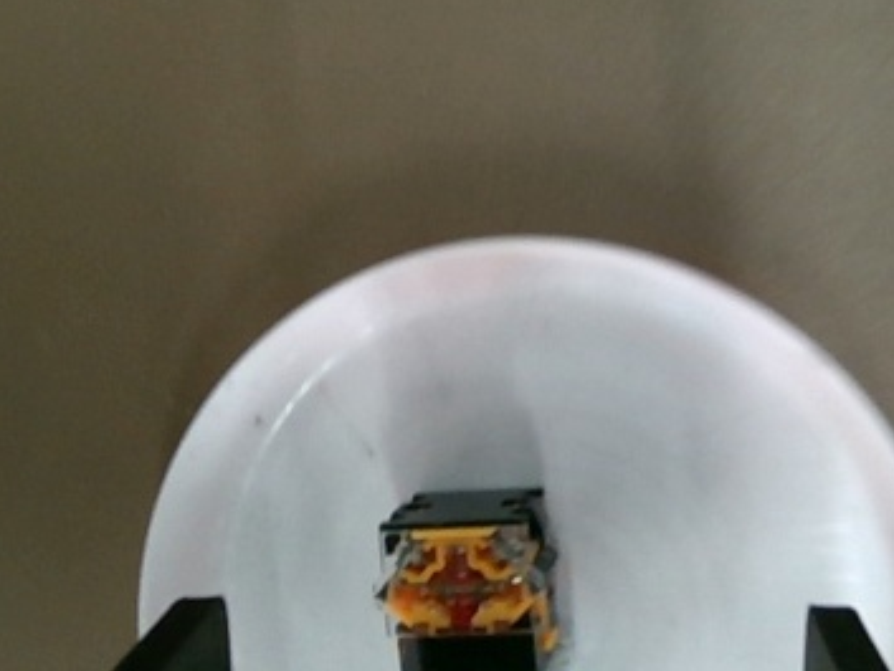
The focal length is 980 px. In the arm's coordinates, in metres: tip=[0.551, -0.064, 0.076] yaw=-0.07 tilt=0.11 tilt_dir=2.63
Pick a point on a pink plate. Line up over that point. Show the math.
Pink plate: at (791, 421)
Where the gripper would land: (573, 500)
Gap right in the image ≈ 0.051 m
Gap up in the image ≈ 0.021 m
Image right, in the arm's axes = (cos(yaw), sin(yaw)) = (cos(-0.07), sin(-0.07)) = (0.998, -0.070)
Image up, in the arm's axes = (-sin(yaw), cos(yaw)) = (0.070, 0.998)
Move = gap right · image right + gap up · image up = 0.051 · (0.998, -0.070) + 0.021 · (0.070, 0.998) = (0.052, 0.017) m
Target = tip + move = (0.551, -0.064) + (0.052, 0.017) = (0.603, -0.047) m
Length of the move = √(0.052² + 0.017²) = 0.055 m
Lined up already (within 0.02 m)? 0.055 ≥ 0.02, so no
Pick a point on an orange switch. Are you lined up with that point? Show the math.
Orange switch: at (472, 636)
Where the gripper would land: (573, 500)
Gap right in the image ≈ -0.020 m
Gap up in the image ≈ -0.021 m
Image right, in the arm's axes = (cos(yaw), sin(yaw)) = (cos(-0.07), sin(-0.07)) = (0.998, -0.070)
Image up, in the arm's axes = (-sin(yaw), cos(yaw)) = (0.070, 0.998)
Move = gap right · image right + gap up · image up = -0.020 · (0.998, -0.070) + (-0.021) · (0.070, 0.998) = (-0.021, -0.020) m
Target = tip + move = (0.551, -0.064) + (-0.021, -0.020) = (0.530, -0.084) m
Length of the move = √((-0.021)² + (-0.020)²) = 0.029 m
Lined up (within 0.02 m)? 0.029 ≥ 0.02, so no
